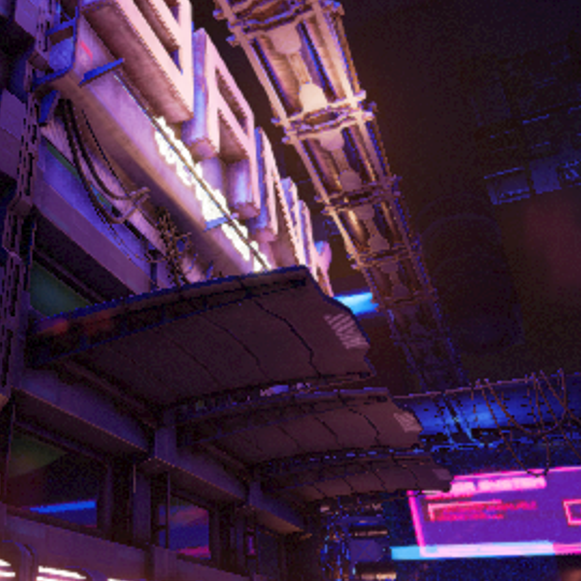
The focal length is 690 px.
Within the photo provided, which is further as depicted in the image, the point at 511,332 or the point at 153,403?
the point at 511,332

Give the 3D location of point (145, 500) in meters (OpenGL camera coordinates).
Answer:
(-2.84, -3.96, -13.05)

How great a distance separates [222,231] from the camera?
16174mm

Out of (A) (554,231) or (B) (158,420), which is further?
(A) (554,231)

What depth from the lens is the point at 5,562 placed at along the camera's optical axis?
7.29 m

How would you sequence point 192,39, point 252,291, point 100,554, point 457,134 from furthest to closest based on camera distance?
1. point 457,134
2. point 192,39
3. point 100,554
4. point 252,291

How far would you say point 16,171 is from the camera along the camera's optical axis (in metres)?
9.67

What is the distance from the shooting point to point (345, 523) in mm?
27653

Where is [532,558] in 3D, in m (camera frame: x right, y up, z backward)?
(7.46, -8.64, -25.43)

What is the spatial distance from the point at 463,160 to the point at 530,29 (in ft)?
58.7

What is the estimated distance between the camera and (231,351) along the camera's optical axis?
10.9 meters

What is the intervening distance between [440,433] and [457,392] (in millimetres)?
4133

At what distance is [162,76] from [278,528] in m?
13.3

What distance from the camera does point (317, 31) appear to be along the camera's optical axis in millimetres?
20066

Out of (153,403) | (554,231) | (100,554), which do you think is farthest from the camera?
(554,231)

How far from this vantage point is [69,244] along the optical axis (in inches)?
453

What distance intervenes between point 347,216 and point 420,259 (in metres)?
7.85

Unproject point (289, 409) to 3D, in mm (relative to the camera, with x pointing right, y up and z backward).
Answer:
(-162, -2271, -13809)

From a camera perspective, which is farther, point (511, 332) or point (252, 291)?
point (511, 332)

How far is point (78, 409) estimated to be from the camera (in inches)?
418

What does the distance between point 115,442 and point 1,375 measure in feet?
12.1

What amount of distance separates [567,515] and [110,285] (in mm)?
18733

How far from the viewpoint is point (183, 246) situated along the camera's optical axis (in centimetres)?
1511
